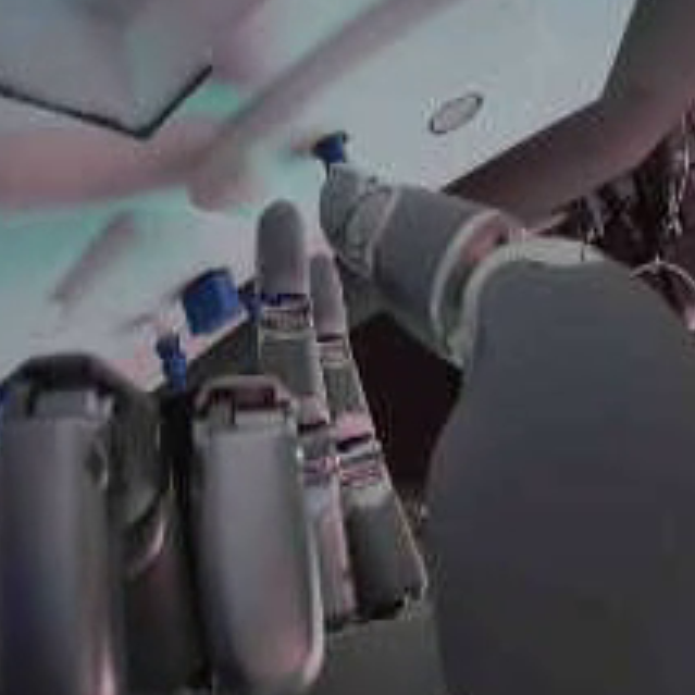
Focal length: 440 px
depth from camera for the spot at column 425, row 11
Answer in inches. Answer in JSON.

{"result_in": 3.8}

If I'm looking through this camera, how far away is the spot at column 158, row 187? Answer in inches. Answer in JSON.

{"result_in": 4.7}

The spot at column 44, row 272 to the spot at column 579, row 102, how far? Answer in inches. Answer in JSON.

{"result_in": 10.0}

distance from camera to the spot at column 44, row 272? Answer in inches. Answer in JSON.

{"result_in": 4.9}

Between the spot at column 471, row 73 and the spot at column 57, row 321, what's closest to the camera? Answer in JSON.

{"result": "spot at column 471, row 73"}

